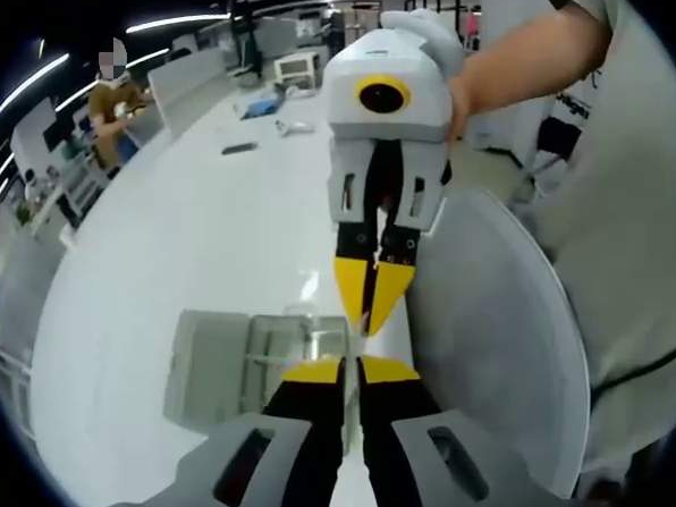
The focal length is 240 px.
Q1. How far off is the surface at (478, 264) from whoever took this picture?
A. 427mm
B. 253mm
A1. B. 253mm

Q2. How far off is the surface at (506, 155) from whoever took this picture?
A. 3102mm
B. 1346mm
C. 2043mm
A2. C. 2043mm

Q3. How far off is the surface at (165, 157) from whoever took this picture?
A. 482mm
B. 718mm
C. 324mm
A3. B. 718mm

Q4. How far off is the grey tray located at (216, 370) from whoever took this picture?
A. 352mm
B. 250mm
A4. B. 250mm

